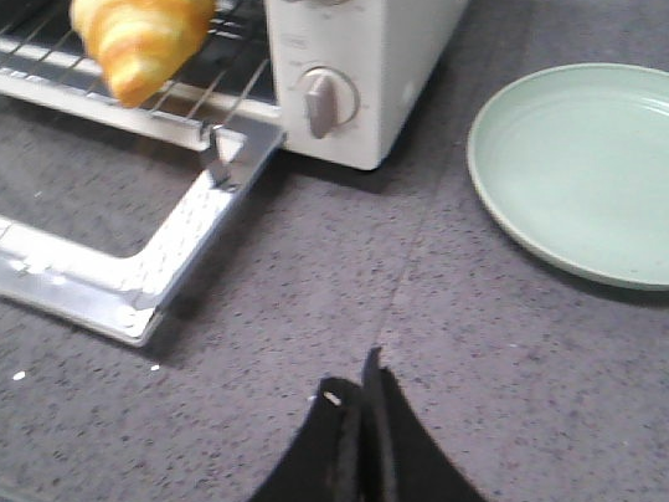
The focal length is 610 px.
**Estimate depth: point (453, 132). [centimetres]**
44.6 centimetres

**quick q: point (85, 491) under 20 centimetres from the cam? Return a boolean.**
false

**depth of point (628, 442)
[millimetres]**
297 millimetres

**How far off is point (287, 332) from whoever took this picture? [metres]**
0.345 metres

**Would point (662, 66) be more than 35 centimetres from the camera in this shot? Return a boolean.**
true

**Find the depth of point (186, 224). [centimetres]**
34.6 centimetres

